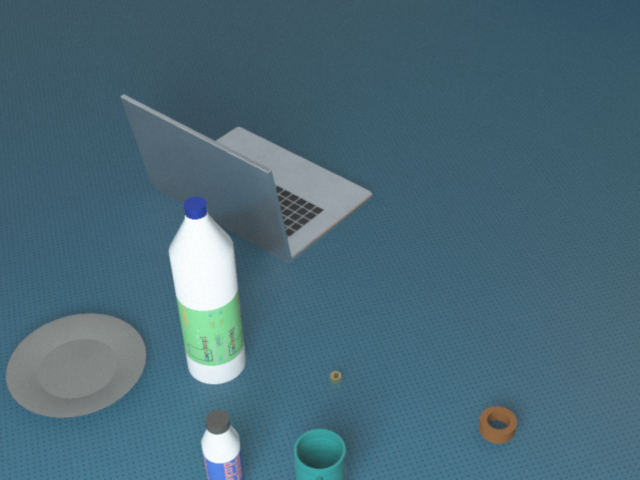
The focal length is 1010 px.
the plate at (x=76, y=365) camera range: 1.53m
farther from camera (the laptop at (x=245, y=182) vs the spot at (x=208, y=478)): the laptop at (x=245, y=182)
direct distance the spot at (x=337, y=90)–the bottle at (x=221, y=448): 1.01m
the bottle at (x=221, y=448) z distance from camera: 1.28m
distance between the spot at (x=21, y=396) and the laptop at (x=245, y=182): 0.47m
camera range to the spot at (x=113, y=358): 1.54m
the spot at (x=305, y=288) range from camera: 1.65m
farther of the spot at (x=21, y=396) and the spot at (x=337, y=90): the spot at (x=337, y=90)
